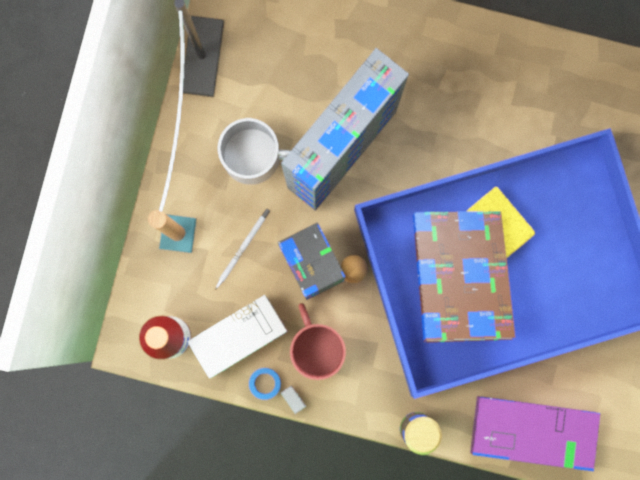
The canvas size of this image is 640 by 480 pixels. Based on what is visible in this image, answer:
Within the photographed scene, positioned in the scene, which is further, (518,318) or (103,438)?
(103,438)

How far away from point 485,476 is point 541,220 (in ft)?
3.26

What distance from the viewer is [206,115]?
2.00m

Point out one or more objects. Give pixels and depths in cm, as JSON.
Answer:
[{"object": "pen", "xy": [243, 247], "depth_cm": 197.4}]

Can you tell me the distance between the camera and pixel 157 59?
215.6 cm

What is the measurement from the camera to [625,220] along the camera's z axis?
196.8 cm

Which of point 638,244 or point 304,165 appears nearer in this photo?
point 304,165

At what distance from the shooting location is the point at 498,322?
73.81 inches

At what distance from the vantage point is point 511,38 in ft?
6.58

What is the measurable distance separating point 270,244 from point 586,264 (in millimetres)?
489

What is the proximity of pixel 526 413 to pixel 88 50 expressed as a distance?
0.83 meters

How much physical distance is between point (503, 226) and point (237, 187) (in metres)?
0.41

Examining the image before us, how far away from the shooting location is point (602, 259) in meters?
1.98

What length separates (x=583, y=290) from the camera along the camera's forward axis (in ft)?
6.48

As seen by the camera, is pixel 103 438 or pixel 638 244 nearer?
pixel 638 244

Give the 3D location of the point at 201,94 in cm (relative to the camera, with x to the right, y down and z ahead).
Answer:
(-18.4, -22.6, 198.7)

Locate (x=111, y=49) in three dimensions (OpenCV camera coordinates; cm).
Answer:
(-29.1, -26.6, 178.8)

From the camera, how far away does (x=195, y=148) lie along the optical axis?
1994 millimetres
